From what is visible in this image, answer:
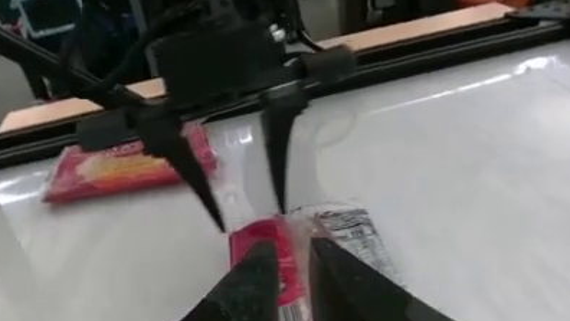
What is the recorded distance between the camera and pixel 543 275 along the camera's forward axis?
11.26 inches

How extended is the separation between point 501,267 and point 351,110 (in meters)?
0.241

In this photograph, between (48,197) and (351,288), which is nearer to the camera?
(351,288)

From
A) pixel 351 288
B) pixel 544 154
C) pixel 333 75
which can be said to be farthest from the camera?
pixel 544 154

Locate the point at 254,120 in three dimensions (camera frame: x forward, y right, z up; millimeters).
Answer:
(503, -35, 43)

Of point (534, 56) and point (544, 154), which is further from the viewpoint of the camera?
point (534, 56)

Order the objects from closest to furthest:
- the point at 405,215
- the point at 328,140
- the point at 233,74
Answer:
1. the point at 233,74
2. the point at 405,215
3. the point at 328,140

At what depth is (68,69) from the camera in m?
0.458

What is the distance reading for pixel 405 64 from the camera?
542 millimetres

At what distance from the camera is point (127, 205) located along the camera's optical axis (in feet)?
1.312

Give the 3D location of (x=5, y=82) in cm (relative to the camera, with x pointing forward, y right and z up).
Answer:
(321.6, -202.8, 56.4)

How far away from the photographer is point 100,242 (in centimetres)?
36.1

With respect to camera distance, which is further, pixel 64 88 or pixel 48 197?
pixel 64 88

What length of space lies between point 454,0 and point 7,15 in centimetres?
252.5

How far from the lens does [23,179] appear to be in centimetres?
46.3

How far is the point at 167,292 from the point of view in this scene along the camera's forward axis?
307 mm

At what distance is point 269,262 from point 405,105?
42.3 centimetres

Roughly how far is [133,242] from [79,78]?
0.204 metres

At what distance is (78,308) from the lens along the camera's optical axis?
0.303 meters

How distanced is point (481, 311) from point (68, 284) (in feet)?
0.900

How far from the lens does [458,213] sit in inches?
13.42

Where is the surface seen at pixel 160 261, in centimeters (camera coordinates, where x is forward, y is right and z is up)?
(33.5, -9.2, -7.4)

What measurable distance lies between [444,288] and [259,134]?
24.9 centimetres
